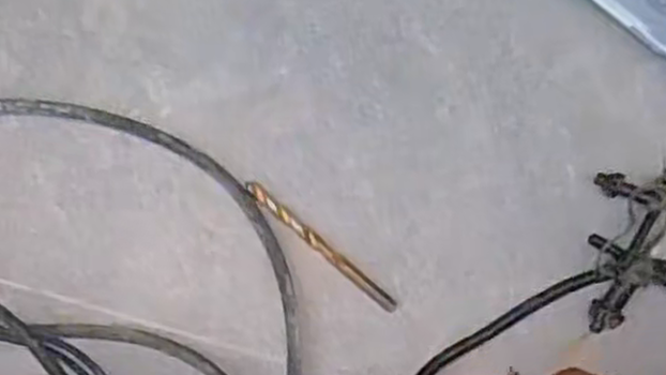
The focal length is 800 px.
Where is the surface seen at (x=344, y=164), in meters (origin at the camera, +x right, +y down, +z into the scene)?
(0.006, -0.011, 0.401)

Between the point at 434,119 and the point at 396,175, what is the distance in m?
0.033

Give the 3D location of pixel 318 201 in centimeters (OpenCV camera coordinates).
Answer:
(-0.7, 0.7, 40.1)

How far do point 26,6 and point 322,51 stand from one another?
15.9 cm

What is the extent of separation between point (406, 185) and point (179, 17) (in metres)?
0.144

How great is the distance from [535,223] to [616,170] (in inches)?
1.75

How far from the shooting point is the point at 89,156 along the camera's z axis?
1.372 feet

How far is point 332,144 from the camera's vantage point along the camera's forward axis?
0.403 metres

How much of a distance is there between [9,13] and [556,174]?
0.962 feet

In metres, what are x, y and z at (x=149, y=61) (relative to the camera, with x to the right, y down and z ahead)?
(-0.094, -0.064, 0.418)

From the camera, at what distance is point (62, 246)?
425 millimetres

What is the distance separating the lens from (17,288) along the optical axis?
1.416ft

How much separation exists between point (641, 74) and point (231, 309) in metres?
0.230

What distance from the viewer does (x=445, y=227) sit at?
1.303ft

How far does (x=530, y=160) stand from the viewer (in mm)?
391

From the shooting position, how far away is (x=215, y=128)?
411 mm

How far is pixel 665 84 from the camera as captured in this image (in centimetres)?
38.3

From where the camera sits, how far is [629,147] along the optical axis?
385 millimetres
